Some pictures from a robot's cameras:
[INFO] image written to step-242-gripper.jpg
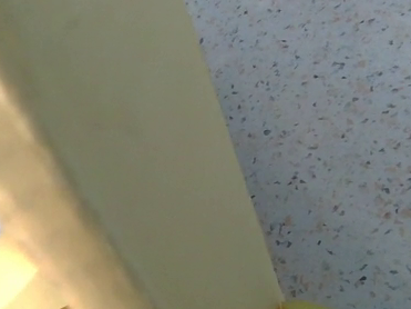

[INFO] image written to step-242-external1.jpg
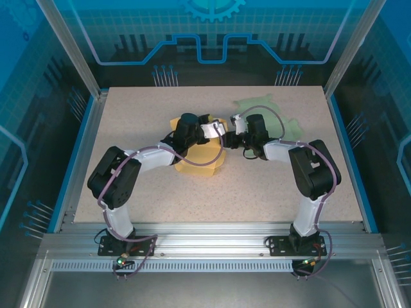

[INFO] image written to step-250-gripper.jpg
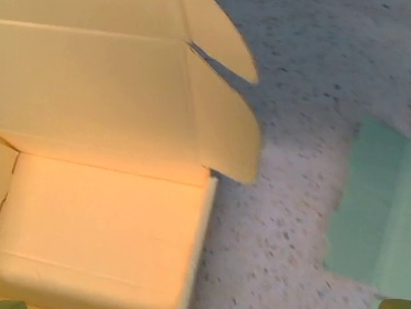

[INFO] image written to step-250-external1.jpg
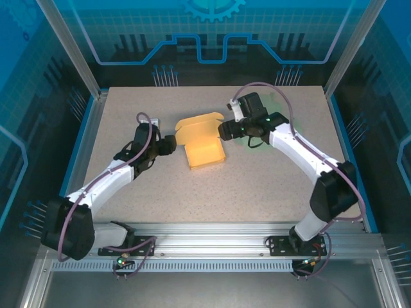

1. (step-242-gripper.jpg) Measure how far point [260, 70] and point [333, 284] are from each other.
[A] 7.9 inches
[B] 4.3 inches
[B] 4.3 inches
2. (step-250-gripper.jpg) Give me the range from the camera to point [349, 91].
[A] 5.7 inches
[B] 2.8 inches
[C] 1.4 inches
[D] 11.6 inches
[D] 11.6 inches
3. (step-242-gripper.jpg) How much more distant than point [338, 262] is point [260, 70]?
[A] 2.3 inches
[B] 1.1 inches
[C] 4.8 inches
[A] 2.3 inches
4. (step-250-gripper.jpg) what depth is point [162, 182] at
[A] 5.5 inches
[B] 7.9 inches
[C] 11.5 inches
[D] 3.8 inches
[C] 11.5 inches
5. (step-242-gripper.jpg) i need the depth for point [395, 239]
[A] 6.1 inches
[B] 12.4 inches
[A] 6.1 inches
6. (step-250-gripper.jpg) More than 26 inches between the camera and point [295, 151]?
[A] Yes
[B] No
[B] No
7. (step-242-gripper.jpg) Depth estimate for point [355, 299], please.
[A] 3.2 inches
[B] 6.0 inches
[B] 6.0 inches
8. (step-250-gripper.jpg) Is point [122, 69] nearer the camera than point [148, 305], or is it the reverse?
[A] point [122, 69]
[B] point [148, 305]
[A] point [122, 69]
